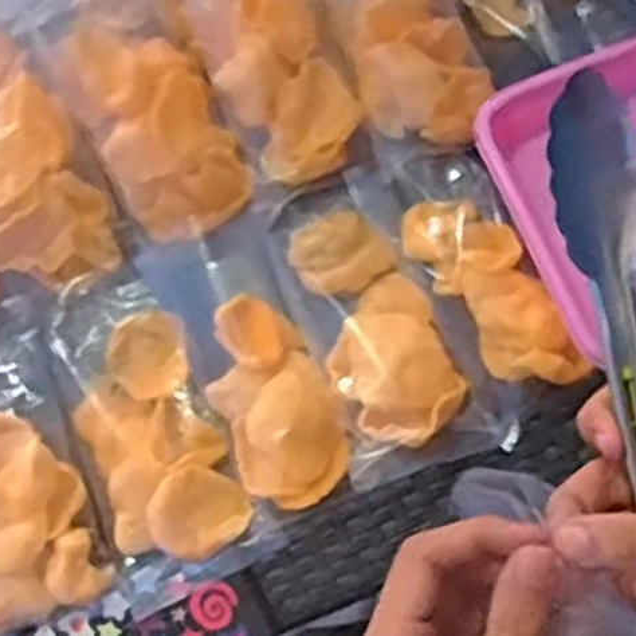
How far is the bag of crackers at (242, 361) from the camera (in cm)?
64.0
